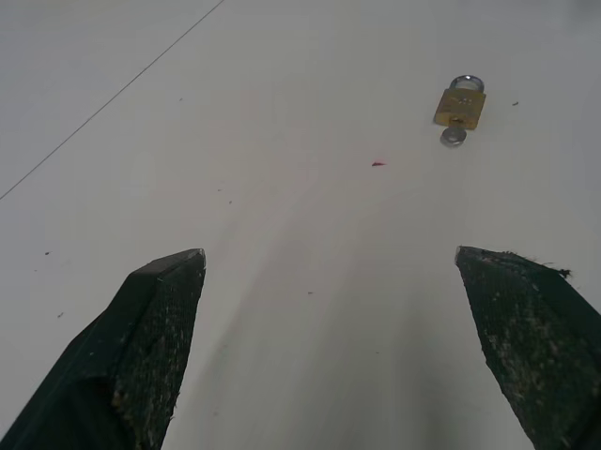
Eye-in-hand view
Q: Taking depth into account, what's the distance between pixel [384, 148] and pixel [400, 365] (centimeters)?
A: About 12.0 cm
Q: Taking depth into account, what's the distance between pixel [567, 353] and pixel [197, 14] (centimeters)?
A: About 37.6 cm
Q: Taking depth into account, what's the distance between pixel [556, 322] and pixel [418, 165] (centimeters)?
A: About 14.5 cm
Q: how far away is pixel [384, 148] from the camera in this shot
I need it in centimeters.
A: About 20.9 cm
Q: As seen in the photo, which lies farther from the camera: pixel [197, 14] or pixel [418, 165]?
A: Pixel [197, 14]
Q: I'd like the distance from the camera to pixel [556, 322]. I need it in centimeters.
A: About 6.5 cm
